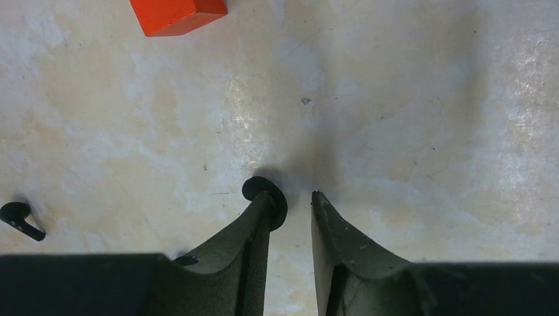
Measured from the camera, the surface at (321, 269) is 4.3 in away.
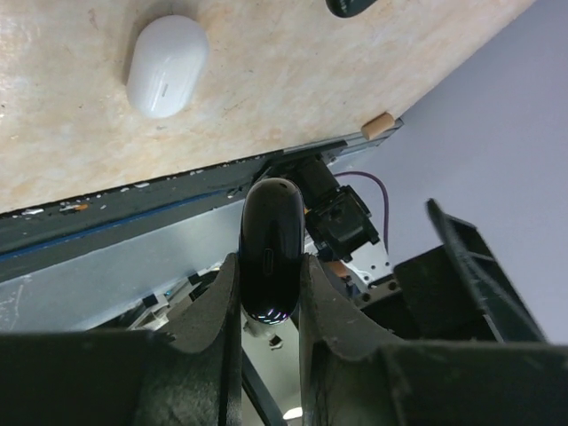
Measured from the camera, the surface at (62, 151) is 9.5 in away.
